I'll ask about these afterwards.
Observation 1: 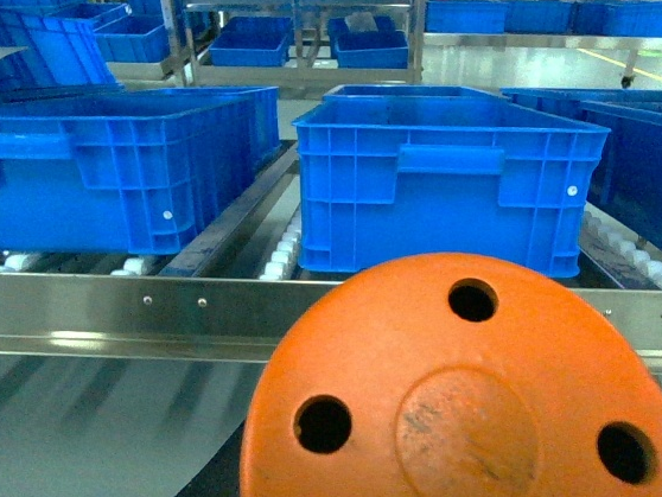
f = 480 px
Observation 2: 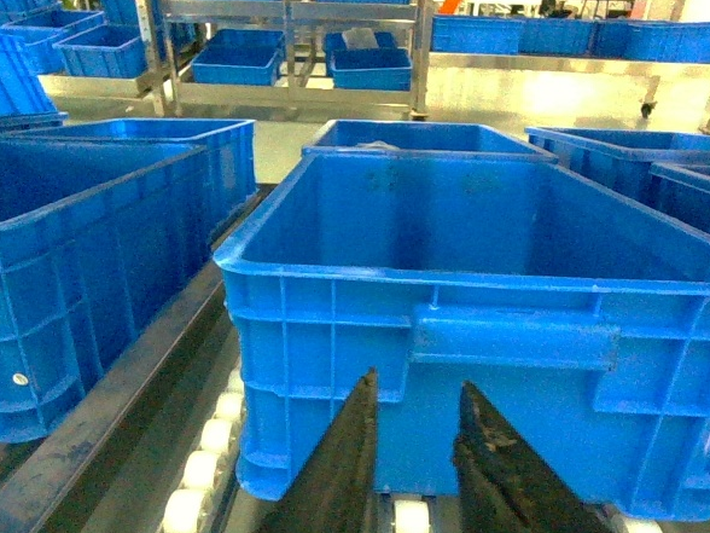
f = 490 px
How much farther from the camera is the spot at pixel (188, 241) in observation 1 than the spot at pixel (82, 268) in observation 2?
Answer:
0.221 m.
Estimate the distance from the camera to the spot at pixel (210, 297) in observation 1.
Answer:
0.492 m.
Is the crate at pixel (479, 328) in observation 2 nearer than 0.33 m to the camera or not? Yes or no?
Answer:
Yes.
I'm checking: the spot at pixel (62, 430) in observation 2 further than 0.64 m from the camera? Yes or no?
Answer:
No.
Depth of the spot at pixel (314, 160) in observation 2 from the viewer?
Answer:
0.629 m.
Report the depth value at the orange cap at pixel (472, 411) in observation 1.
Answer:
0.065 m.
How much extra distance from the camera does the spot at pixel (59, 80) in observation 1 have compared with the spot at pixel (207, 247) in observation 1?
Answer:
0.559 m.
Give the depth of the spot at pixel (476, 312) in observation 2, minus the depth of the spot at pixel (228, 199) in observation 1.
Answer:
-0.527 m.
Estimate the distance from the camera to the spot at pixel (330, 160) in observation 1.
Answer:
0.486 m.
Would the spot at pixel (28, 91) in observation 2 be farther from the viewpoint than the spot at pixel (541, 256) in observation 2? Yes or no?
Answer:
Yes.
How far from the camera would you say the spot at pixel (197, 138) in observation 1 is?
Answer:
0.626 m.
